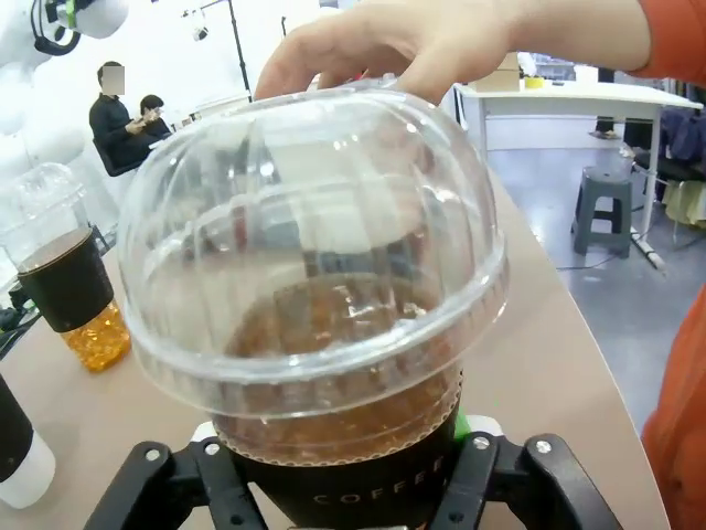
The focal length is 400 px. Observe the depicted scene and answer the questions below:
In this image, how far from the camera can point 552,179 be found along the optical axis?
114.58 inches

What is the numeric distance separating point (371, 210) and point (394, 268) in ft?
0.040

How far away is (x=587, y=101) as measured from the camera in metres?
1.358

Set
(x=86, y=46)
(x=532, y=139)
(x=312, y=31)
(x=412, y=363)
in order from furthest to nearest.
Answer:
(x=532, y=139) > (x=86, y=46) > (x=312, y=31) > (x=412, y=363)

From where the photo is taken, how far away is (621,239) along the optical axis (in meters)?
1.798

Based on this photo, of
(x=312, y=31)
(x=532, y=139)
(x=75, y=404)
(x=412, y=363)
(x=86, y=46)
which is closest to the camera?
(x=412, y=363)

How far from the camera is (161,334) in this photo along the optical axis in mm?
77

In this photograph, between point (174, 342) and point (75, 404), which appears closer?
point (174, 342)

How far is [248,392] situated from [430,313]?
3.8 centimetres

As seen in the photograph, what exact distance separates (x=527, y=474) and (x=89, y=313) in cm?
31.7

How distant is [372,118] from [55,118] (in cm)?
79.3

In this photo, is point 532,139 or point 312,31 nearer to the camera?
point 312,31

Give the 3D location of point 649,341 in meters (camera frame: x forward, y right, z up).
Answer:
(1.290, 1.185, -0.269)

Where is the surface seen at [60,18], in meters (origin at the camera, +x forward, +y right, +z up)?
(0.271, -0.307, 0.267)

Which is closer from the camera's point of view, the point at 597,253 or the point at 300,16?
the point at 597,253

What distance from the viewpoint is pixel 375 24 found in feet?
0.619

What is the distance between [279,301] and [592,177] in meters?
2.130

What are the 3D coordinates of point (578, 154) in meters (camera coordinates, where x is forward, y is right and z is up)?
(3.357, 2.178, 1.171)

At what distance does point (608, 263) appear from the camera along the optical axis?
177.8cm

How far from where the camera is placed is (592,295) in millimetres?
1607

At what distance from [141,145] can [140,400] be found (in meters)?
2.754

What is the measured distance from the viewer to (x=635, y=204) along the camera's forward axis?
2151mm

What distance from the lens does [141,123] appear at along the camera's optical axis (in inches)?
95.00
